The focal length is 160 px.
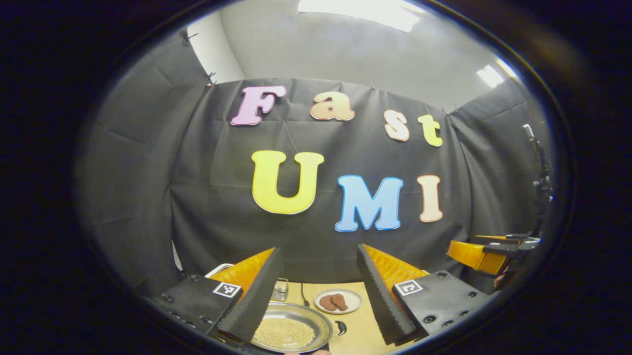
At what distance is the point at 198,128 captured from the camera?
0.78 metres

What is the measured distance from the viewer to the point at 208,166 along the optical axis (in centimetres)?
73.8

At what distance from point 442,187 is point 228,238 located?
1.33 metres

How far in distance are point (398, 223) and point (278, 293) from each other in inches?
28.45

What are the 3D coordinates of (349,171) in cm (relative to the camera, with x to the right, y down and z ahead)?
(17.9, -4.9, 81.5)

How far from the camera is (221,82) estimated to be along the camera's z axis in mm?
1256

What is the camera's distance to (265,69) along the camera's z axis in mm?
1786

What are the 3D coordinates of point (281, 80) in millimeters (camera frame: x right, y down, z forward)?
(-298, -985, 1099)

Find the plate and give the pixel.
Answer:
(338, 301)

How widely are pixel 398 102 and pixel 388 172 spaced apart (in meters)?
0.81

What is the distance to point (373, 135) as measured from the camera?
901 millimetres

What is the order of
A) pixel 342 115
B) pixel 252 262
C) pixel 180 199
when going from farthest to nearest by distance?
pixel 342 115
pixel 180 199
pixel 252 262

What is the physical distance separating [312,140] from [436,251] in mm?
1128

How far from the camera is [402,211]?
2.472 ft

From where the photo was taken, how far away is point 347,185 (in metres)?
0.79

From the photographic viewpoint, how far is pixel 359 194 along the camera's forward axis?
0.78 metres

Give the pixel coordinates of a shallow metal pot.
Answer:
[291, 329]

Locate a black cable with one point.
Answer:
(303, 293)

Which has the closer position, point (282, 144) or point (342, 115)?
point (282, 144)

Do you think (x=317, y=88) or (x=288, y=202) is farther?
(x=317, y=88)
